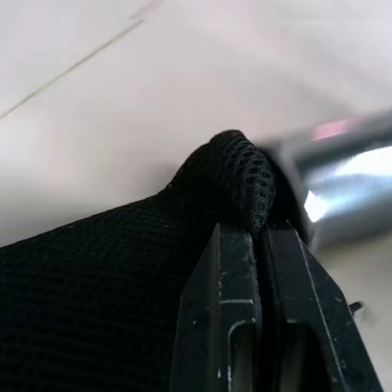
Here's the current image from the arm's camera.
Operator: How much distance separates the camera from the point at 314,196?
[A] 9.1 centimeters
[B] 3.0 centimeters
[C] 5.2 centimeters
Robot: [A]
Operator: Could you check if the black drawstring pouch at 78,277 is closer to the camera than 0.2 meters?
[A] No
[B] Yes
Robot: [B]
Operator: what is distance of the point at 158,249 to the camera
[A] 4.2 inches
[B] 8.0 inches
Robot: [A]
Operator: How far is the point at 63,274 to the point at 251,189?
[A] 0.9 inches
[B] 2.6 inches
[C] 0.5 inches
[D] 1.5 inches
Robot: [B]
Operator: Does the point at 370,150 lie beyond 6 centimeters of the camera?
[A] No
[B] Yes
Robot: [B]
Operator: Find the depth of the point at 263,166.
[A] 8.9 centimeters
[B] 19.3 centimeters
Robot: [A]
